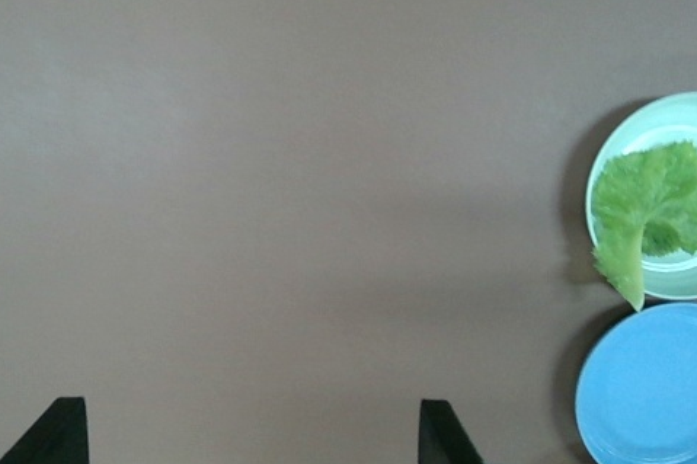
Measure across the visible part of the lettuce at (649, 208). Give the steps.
Real size ≈ 11.4 cm
Edge pixels: (609, 160), (684, 250)
Size in the image = √((684 − 609)² + (250 − 160)²) = 117 px
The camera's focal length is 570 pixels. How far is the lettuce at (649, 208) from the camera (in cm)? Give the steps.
Depth = focal length × real size ÷ size in the image = 570 × 11.4 ÷ 117 = 55.5 cm
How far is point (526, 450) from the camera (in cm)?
59.5
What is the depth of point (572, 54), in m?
0.546
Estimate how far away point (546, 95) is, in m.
0.551
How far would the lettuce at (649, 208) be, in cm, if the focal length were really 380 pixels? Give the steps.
Depth = focal length × real size ÷ size in the image = 380 × 11.4 ÷ 117 = 37.0 cm
